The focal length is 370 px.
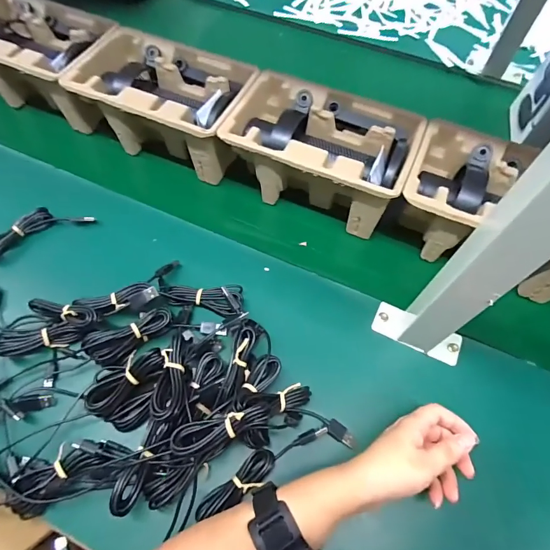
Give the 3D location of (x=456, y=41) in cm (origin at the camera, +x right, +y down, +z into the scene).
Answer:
(34.9, -45.0, 72.0)

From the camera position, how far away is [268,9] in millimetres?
756

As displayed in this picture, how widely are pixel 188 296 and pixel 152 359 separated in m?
0.089

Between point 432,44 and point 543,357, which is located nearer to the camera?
point 543,357

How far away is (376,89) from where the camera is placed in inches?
30.18

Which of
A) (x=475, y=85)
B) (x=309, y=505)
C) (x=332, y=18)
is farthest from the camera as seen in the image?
(x=332, y=18)

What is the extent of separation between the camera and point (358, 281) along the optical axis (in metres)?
0.522

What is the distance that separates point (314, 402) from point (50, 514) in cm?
28.0

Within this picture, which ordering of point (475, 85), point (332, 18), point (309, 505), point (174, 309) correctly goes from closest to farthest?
point (309, 505), point (174, 309), point (475, 85), point (332, 18)

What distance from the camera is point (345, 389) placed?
45.2 centimetres

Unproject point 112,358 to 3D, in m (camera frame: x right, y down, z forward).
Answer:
(-0.175, 0.090, 0.404)

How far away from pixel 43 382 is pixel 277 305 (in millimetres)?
267

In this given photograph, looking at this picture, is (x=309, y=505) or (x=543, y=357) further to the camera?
(x=543, y=357)

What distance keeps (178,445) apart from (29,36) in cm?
64.9

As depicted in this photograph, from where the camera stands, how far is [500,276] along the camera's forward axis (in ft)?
0.912

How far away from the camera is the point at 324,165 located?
0.436 m

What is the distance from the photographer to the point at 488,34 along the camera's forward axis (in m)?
0.734

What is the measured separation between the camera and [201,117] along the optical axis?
0.475 m

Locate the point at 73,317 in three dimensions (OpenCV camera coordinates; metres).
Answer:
(-0.213, 0.045, 0.395)

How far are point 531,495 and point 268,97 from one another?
0.554 metres

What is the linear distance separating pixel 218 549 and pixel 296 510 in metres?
0.073

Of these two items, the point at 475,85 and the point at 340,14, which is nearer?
the point at 475,85

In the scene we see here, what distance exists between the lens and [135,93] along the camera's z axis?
18.60 inches
